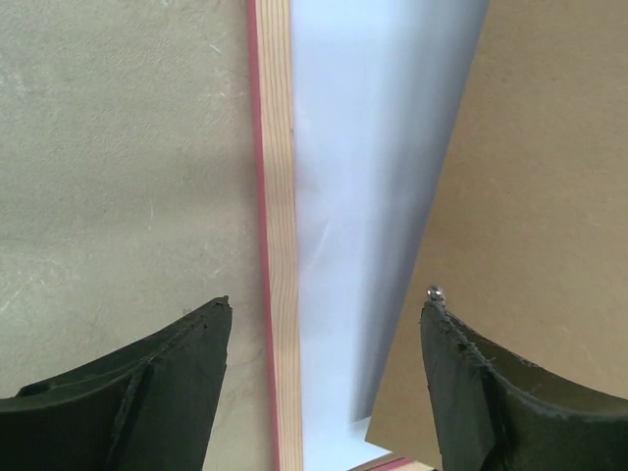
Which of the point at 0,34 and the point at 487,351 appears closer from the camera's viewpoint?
the point at 487,351

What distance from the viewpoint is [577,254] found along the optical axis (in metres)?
0.178

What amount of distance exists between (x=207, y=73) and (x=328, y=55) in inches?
2.25

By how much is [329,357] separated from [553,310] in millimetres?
130

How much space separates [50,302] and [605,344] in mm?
254

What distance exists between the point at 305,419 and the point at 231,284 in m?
0.107

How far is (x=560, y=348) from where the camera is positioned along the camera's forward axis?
0.190 m

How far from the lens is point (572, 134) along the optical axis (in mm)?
169

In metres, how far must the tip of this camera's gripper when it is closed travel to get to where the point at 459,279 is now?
0.091

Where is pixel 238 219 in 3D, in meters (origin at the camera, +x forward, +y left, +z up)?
(0.214, 0.037, 0.008)

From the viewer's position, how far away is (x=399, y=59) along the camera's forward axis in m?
0.214

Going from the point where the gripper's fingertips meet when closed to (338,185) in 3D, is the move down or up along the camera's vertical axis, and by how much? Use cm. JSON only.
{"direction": "up", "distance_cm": 5.2}

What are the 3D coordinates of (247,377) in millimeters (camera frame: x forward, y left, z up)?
(244, 37, -81)

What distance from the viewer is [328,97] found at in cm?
20.9

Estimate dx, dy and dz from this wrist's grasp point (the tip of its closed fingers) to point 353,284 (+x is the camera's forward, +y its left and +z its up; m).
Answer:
(0.099, -0.019, -0.003)

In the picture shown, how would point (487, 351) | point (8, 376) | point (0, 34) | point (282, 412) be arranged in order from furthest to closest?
point (282, 412) > point (8, 376) > point (0, 34) > point (487, 351)

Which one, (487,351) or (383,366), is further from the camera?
(383,366)

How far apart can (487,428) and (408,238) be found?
17.7 cm

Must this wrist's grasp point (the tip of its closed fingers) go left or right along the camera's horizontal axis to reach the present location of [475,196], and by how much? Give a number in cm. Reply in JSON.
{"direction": "right", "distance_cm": 7.2}

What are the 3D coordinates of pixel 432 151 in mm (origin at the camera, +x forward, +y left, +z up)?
(236, -68, 48)

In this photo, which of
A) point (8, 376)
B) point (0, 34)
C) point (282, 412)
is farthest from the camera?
point (282, 412)

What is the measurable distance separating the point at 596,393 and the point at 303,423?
22.3cm

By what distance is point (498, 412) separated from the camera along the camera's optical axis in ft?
0.237

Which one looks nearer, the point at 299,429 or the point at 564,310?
the point at 564,310

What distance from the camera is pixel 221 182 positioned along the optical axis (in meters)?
0.206

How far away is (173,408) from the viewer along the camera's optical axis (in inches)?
3.86

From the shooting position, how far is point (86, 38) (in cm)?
17.4
